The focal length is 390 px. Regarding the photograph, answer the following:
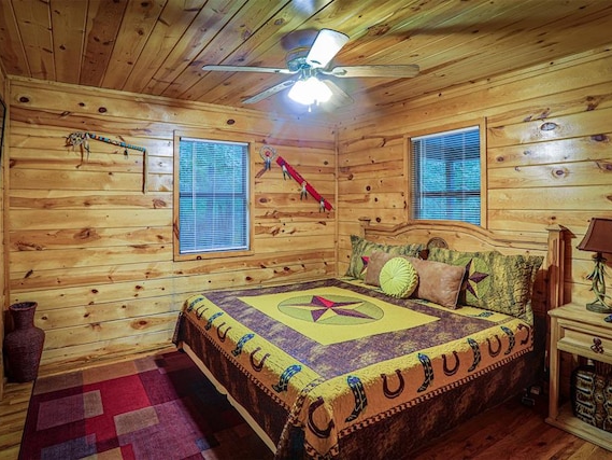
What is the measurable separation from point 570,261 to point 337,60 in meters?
2.11

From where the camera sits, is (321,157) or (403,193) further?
(321,157)

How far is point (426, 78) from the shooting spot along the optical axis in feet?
10.2

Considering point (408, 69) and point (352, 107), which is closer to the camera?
point (408, 69)

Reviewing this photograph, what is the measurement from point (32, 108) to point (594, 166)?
4.08m

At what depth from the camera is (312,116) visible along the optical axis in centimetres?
440

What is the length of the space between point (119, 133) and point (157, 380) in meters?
2.09

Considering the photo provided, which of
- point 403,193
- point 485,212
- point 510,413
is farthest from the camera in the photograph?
point 403,193

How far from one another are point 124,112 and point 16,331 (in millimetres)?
1927

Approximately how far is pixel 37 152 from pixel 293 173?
2.33 meters

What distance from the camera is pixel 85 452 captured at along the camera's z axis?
2.13m

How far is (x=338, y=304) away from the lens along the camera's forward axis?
2865 millimetres

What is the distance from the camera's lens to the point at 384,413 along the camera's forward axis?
5.64 feet

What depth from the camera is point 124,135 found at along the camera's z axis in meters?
3.41

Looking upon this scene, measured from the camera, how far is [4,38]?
2.30 meters

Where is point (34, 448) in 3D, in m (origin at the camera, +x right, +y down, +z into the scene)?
(-1.51, 1.21, 2.17)

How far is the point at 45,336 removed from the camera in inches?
124

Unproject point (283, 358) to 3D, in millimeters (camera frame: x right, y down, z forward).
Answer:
(-112, 634, 1933)

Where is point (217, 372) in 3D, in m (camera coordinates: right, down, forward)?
(-0.56, 0.90, 2.46)

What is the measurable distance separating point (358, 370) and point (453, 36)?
1.97 metres

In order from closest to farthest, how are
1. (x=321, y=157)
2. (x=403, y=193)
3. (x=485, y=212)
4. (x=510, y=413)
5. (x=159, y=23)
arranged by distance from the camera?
(x=159, y=23)
(x=510, y=413)
(x=485, y=212)
(x=403, y=193)
(x=321, y=157)

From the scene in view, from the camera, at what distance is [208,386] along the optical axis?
9.50 ft

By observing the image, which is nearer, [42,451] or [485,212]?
[42,451]
